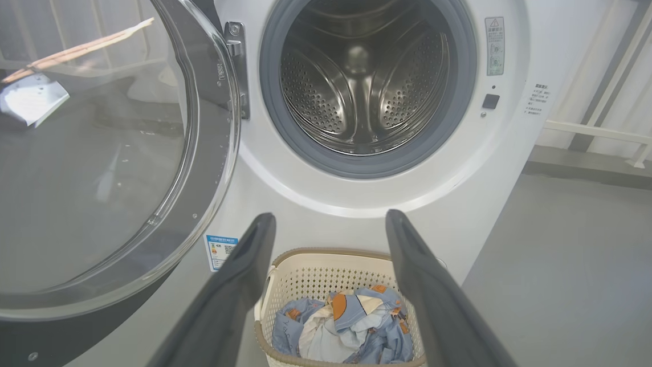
Distance of the surface at (585,133) from the lens (inches)? -> About 47.9 in from the camera.
Of the two, the surface at (601,55) and the surface at (561,150), which one is farther back? -> The surface at (561,150) is the farther one.
Give me the depth of the surface at (573,50). Give it in inches. -> Its depth is about 14.1 in.
Looking at this photo, what's the depth of the surface at (522,1) (inches)? -> I'd estimate 13.1 in.
Range to the surface at (454,147) (inches)? -> 18.4 in, roughly.
Can you tell how far the surface at (384,342) is from the camera (inches)? -> Estimated at 19.1 in.
What's the distance between the surface at (384,342) and the surface at (573,50) (inches)? -> roughly 20.9 in
